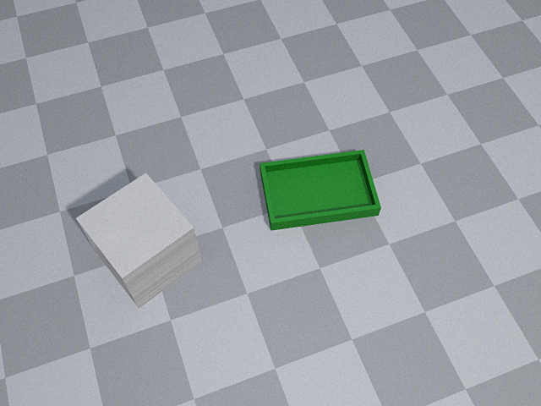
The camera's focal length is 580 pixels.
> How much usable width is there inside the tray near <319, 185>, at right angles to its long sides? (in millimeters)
43
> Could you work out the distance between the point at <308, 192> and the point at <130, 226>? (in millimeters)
131
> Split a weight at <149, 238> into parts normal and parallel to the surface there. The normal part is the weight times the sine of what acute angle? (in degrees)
90
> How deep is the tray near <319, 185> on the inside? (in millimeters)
8
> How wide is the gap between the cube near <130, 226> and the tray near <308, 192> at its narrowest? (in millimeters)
52
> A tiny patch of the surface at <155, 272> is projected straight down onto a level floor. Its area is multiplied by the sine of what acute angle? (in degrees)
0
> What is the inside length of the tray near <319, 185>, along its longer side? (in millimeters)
71
